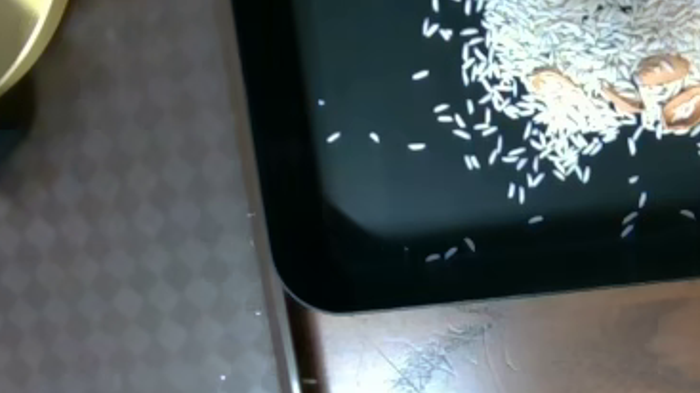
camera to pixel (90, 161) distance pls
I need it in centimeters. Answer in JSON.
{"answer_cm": 29}
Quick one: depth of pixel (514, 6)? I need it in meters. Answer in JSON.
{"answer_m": 0.24}
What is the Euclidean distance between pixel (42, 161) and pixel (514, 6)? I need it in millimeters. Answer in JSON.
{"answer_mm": 214}
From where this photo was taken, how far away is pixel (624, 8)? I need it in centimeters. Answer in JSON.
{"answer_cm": 23}
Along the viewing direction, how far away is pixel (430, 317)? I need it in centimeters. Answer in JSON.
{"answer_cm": 26}
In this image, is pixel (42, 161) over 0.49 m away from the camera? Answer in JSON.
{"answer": false}
